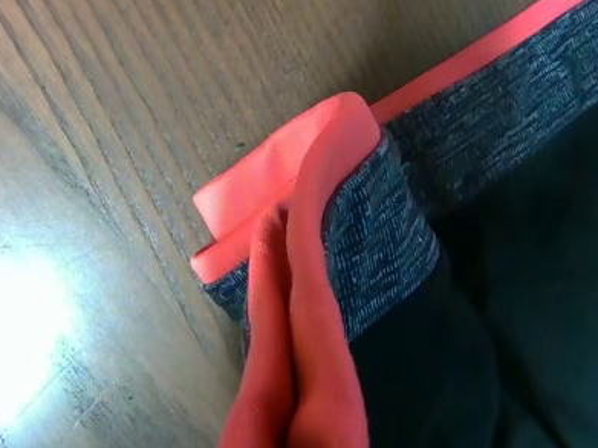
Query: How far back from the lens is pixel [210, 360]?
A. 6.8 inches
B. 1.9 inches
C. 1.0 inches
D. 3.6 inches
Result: A. 6.8 inches
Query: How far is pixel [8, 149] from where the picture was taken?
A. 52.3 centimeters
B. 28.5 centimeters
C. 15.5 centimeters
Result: C. 15.5 centimeters
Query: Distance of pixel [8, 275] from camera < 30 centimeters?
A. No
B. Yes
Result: B. Yes
